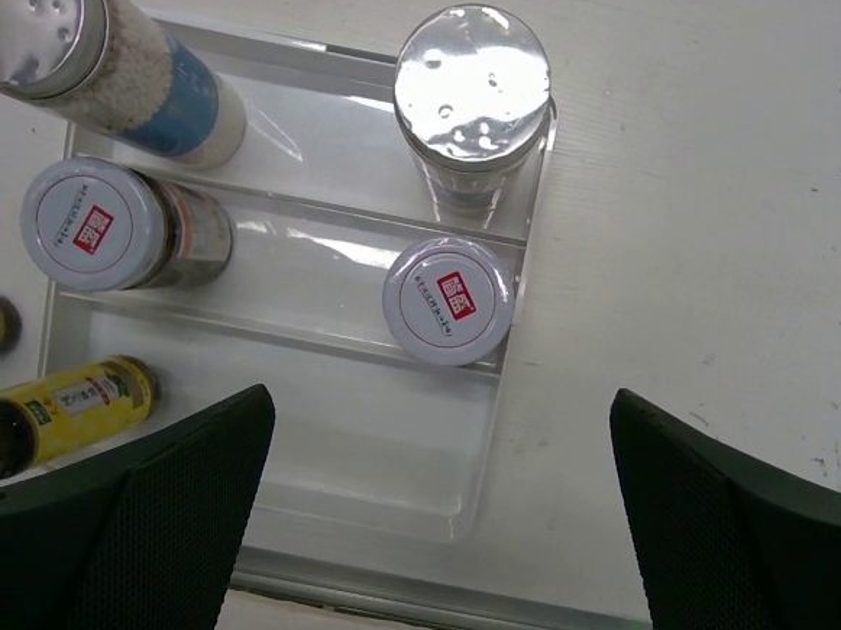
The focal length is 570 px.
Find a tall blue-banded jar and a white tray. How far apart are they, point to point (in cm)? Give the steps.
Tall blue-banded jar: pixel (84, 55), depth ≈ 20.3 cm
White tray: pixel (384, 435), depth ≈ 36.5 cm
Difference in the image plane ≈ 18.6 cm
Depth difference = 36.5 - 20.3 = 16.2 cm
Distance = sqrt(difference in the image plane^2 + depth difference^2) = sqrt(18.6^2 + 16.2^2) = 24.7 cm
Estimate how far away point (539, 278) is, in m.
0.361
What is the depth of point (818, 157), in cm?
35.3
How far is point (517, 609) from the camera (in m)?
0.381
